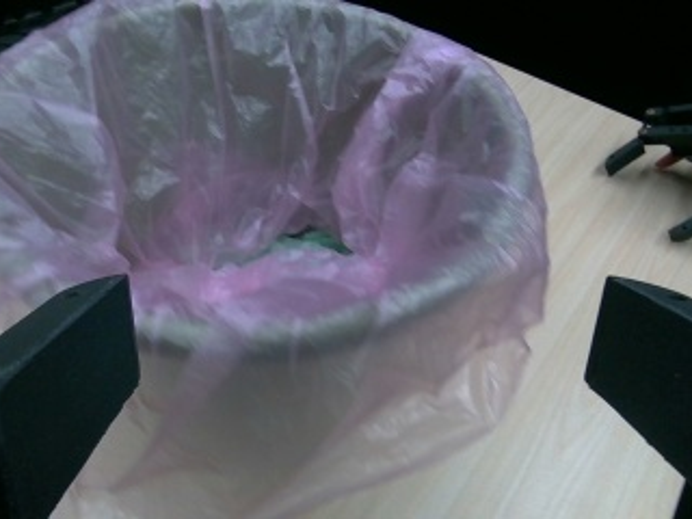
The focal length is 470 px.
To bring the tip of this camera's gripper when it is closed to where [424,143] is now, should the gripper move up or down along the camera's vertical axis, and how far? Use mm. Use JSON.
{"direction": "up", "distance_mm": 65}

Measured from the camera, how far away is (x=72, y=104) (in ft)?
0.641

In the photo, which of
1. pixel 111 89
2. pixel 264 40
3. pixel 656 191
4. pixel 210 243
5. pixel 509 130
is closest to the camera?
pixel 509 130

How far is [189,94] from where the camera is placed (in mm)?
257

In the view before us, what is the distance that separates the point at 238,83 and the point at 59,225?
0.130 meters

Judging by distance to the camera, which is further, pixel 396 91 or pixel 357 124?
pixel 357 124

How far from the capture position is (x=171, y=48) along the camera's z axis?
0.803 ft

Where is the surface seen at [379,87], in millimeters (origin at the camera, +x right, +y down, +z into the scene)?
(17, -91, 250)

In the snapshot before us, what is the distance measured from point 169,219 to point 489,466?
252mm

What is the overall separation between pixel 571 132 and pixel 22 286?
0.581m

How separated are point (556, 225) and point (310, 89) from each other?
0.300 metres

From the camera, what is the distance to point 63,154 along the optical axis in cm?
18.3

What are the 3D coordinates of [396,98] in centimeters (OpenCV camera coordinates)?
(2.5, -8.0, 23.6)

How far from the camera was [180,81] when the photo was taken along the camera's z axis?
252 millimetres

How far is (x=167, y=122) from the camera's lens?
0.256 metres

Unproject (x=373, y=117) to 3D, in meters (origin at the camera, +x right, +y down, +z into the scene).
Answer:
(0.014, -0.074, 0.245)

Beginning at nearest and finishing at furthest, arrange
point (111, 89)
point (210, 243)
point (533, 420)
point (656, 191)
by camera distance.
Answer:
point (111, 89), point (210, 243), point (533, 420), point (656, 191)

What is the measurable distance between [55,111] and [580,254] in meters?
0.419

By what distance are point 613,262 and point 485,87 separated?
0.294m

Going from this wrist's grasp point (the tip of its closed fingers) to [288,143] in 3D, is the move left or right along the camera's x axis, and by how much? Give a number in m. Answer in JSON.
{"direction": "left", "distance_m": 0.038}

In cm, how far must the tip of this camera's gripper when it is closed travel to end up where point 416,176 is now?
13.4

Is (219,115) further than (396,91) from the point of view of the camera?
Yes

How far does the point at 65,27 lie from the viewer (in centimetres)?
21.1

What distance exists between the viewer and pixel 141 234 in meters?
0.261

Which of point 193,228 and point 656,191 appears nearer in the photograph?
point 193,228

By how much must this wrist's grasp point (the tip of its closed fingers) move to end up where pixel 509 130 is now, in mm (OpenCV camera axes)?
(64, -61, 85)

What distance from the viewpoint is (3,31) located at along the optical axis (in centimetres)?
192.1
